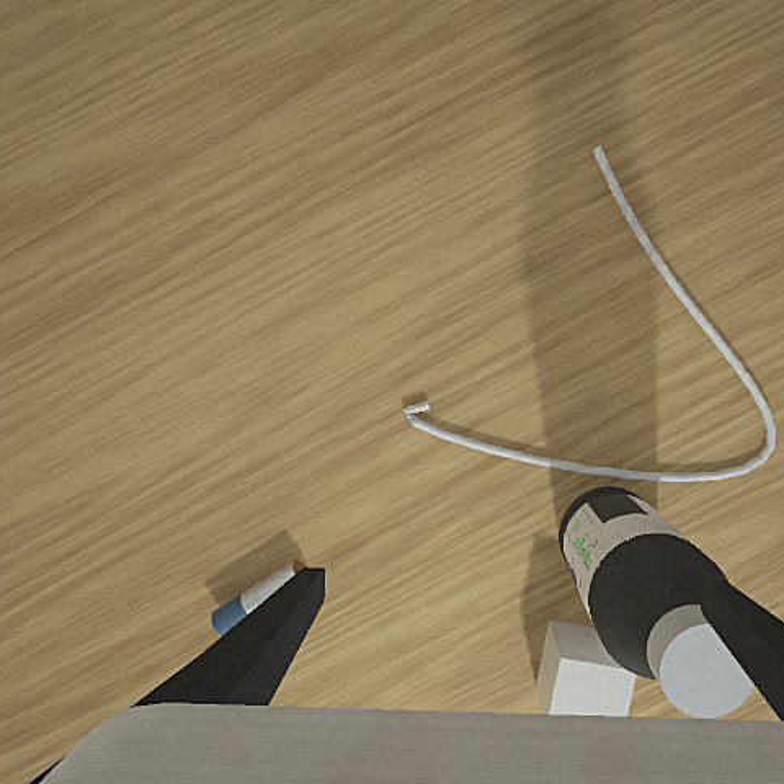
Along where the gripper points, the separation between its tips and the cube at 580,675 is 13 cm.
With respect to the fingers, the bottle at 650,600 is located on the right.
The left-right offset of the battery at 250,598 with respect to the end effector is 12 cm to the left.
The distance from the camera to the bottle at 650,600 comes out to 20 cm.
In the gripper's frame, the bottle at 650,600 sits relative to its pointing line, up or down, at 3 cm down.
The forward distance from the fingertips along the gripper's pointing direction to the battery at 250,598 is 15 cm.
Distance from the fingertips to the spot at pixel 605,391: 18 cm.
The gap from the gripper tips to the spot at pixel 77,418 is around 27 cm.
